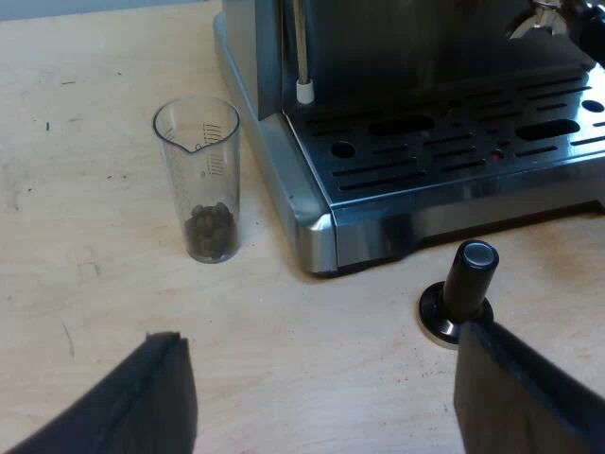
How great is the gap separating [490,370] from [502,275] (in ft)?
1.126

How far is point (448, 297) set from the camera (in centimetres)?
36.9

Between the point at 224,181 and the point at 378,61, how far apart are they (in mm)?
173

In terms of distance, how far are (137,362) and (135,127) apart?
1.502 feet

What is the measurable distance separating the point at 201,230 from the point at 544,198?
253mm

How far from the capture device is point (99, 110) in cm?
53.5

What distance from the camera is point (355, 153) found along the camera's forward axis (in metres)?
0.424

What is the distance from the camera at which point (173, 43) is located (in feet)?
2.031

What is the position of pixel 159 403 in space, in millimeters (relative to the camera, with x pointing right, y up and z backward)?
(-25, -27, -96)

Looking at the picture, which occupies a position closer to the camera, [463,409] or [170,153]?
[463,409]

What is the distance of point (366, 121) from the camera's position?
1.482 ft

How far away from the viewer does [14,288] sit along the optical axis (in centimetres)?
39.8

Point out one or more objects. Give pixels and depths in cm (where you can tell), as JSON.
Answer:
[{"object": "black knob", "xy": [460, 293], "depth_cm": 35.8}, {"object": "clear measuring glass", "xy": [200, 180]}, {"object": "steam wand", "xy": [302, 57], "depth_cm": 39.9}]

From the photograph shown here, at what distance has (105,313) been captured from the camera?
1.271ft

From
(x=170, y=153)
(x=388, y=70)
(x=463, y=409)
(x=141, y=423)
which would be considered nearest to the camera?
(x=141, y=423)

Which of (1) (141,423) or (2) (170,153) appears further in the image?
(2) (170,153)

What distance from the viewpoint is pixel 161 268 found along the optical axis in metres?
0.415

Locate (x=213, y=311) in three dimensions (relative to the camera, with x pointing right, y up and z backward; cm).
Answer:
(-6.6, -4.8, -39.2)
